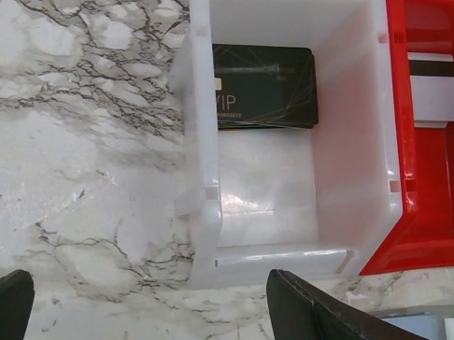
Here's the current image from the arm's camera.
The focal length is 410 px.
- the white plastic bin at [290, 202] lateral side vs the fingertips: right
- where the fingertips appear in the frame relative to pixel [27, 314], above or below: above
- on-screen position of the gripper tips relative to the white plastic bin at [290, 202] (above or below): below
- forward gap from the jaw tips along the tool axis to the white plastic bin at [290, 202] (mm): 129
